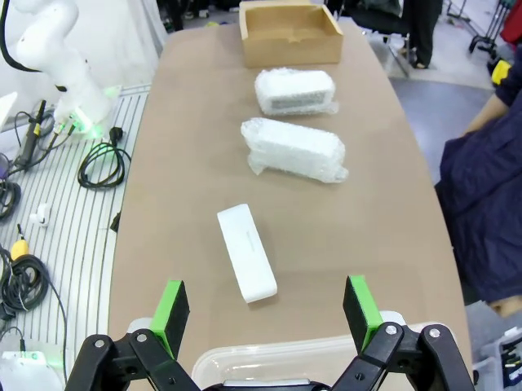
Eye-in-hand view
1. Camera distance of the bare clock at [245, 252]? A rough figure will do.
40 cm.
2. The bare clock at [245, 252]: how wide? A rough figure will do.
5 cm.
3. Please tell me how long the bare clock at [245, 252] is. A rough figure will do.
14 cm.
